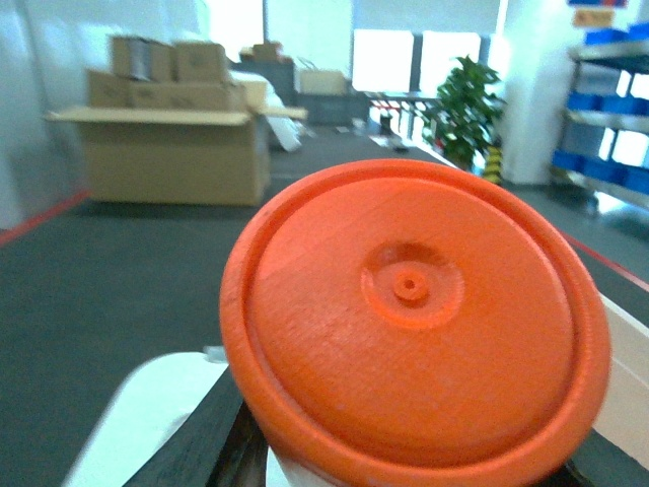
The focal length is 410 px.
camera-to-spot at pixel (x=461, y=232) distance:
6.5 centimeters
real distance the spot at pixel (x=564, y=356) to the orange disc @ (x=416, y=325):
2.3 centimeters
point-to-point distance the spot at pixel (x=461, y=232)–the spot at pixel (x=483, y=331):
1.6 centimeters
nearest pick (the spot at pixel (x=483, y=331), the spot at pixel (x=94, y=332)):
the spot at pixel (x=483, y=331)
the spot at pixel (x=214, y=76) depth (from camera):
104.9 centimeters
